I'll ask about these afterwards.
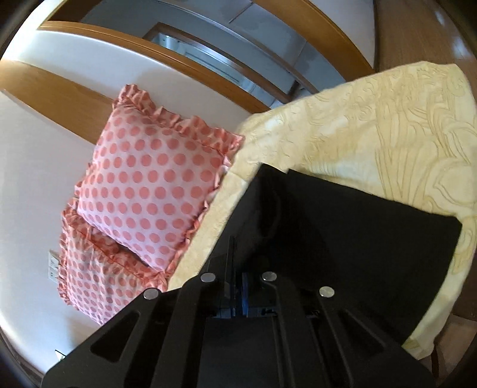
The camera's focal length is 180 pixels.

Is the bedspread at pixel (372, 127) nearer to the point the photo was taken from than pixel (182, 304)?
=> no
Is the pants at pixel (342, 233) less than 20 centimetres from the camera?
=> yes
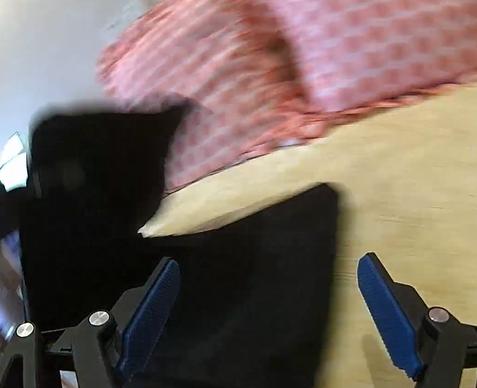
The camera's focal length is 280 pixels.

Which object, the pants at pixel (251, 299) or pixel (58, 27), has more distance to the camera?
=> pixel (58, 27)
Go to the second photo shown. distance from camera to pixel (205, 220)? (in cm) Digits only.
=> 41.3
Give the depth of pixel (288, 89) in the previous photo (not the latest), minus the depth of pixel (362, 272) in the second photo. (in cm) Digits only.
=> 185.6
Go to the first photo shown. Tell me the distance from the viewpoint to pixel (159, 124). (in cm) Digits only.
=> 42.6
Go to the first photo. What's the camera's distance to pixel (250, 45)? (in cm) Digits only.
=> 88.2
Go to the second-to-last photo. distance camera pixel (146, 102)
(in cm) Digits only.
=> 46.0
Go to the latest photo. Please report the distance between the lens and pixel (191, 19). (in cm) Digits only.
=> 51.9
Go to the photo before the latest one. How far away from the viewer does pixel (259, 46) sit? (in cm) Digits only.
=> 84.2
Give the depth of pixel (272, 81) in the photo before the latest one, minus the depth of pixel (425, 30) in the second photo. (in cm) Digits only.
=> 157.3
